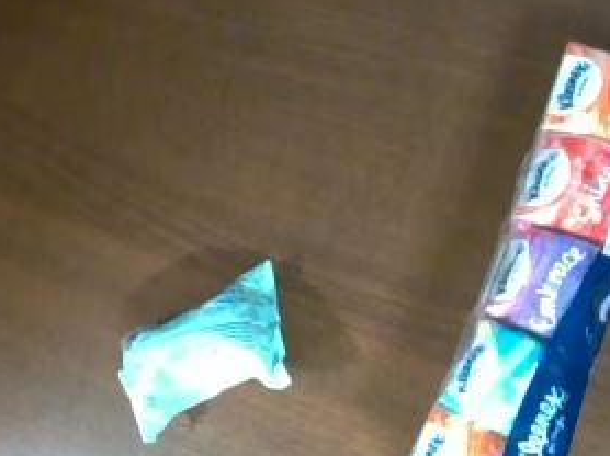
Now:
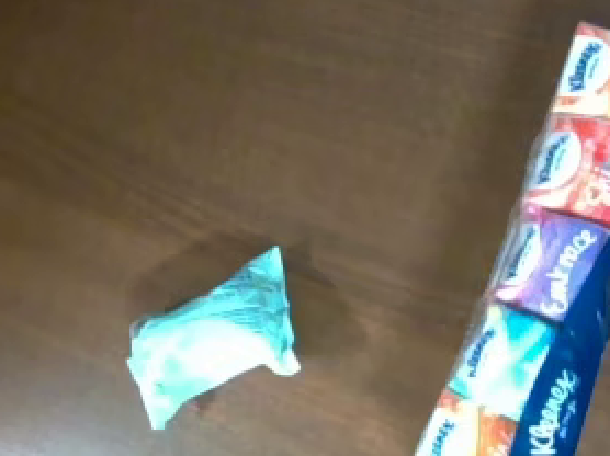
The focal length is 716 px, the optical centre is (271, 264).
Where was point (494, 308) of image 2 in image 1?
[484, 323]
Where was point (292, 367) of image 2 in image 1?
[284, 380]
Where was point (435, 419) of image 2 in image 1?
[425, 434]
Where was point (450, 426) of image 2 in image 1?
[440, 441]
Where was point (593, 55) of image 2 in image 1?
[582, 74]
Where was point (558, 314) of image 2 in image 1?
[547, 330]
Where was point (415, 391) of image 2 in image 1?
[406, 406]
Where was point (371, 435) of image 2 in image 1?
[362, 449]
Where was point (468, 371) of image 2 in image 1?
[458, 386]
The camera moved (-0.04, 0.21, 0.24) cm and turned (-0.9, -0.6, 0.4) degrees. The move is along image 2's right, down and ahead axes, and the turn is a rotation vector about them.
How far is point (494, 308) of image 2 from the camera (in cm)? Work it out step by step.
In image 1: (484, 323)
Lens distortion: small
Without the rotation = (484, 323) rotated by (0.9, 0.6, -0.4) degrees = (492, 310)
Shift in x = 492 - 494 = -2 px, too small to triangulate
Depth by eye ≈ 37.4 cm
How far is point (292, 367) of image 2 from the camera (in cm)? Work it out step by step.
In image 1: (284, 380)
Lens distortion: small
Without the rotation = (284, 380) rotated by (0.9, 0.6, -0.4) degrees = (292, 368)
Shift in y = 368 - 367 = 1 px, too small to triangulate
Depth by eye ≈ 42.6 cm
